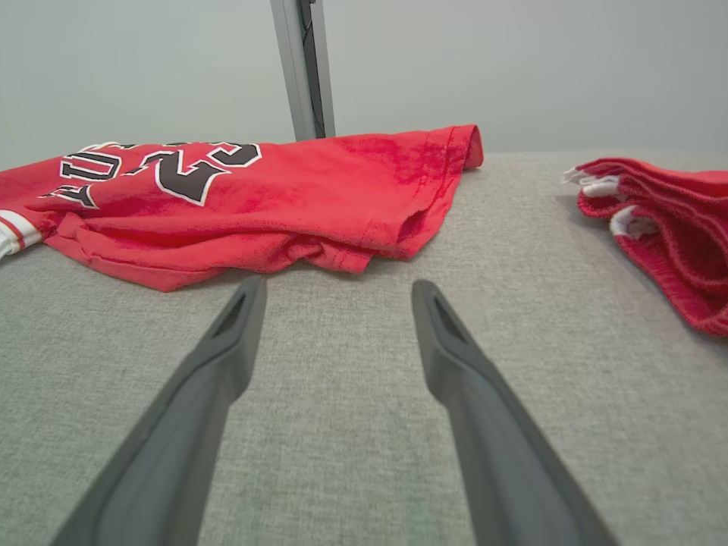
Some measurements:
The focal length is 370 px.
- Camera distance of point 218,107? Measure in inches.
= 24.0
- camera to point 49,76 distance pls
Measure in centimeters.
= 58.3
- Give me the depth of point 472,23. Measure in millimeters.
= 520
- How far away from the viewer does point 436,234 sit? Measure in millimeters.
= 233
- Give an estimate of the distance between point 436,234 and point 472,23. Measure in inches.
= 17.7
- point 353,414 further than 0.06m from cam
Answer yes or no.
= Yes.
